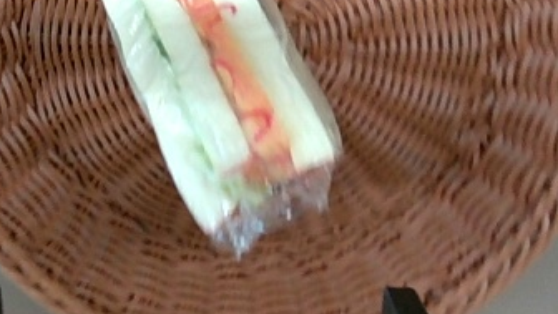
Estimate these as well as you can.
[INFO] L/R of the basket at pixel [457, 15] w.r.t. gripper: right
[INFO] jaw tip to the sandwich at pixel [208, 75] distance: 7cm
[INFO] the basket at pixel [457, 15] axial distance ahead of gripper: 14cm
